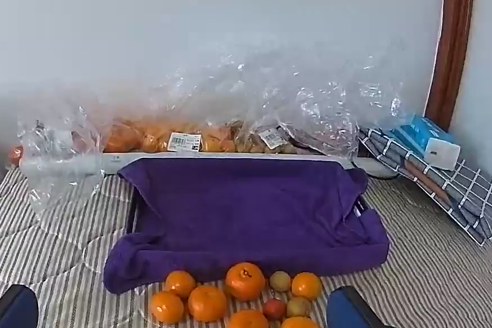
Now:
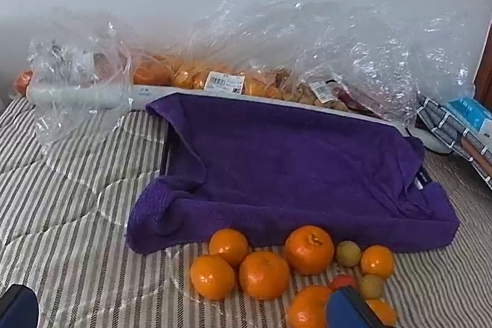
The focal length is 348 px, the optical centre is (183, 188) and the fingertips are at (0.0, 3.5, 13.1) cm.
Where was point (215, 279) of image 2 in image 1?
[168, 309]
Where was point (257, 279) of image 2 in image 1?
[199, 307]
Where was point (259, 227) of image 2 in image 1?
[206, 267]
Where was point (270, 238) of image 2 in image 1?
[215, 274]
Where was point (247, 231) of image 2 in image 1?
[195, 271]
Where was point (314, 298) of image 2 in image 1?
[244, 318]
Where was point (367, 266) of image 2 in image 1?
[296, 290]
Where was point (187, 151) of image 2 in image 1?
[150, 209]
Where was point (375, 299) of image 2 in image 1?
[301, 316]
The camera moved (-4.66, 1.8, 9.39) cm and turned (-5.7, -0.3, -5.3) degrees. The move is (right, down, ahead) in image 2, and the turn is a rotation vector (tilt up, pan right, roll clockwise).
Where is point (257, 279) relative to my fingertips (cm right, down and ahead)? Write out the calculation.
Match in image 1: (199, 307)
Lens distortion: small
Corrected for the turn = (199, 307) rotated by (5.7, 0.3, 5.3) degrees = (191, 271)
Parallax in x = 191 - 257 = -66 px
Pixels from centre = 191 - 183 = 8 px
Depth = (focal length · move right - pixels from centre · move ahead) / parallax = (348 · (-4.66) - 8 · 9.39) / (-66) = (-1621.68 - 75.12) / (-66) = -1696.8 / (-66) = 25.7 cm
Right of the camera ≈ 5.7 cm
Down from the camera ≈ 7.0 cm
Offset = (right, down, depth) - fingertips = (5.7, 7.0, 25.7) - (0.0, 3.5, 13.1) = (5.7, 3.5, 12.6) cm
Between the fingers? no
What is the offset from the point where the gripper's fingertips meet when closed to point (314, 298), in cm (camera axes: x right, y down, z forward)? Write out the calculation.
Match in image 1: (244, 318)
Lens distortion: too large to triangulate
Estimated depth ≈ 22.9 cm
Right of the camera ≈ 9.5 cm
Down from the camera ≈ 7.9 cm
Offset = (right, down, depth) - fingertips = (9.5, 7.9, 22.9) - (0.0, 3.5, 13.1) = (9.5, 4.4, 9.8) cm
Between the fingers? no
